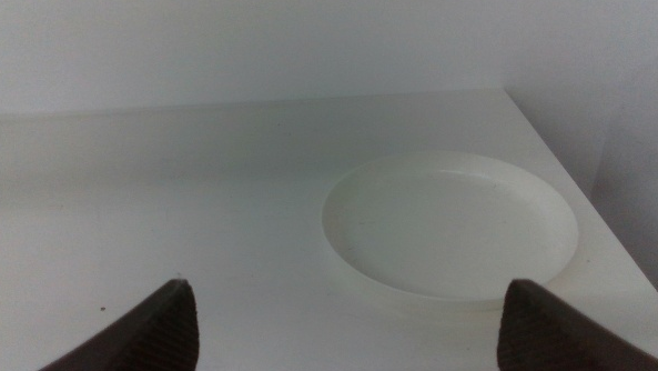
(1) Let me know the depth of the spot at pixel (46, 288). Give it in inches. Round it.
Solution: 14 inches.
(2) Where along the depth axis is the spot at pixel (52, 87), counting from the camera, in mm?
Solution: 621 millimetres.
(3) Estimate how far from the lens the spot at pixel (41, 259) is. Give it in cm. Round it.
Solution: 38 centimetres.
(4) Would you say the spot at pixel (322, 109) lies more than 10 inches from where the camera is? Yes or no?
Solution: Yes.
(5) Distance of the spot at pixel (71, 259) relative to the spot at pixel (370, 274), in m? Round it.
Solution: 0.23 metres.
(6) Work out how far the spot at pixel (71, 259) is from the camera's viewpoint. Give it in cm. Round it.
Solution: 38 centimetres.
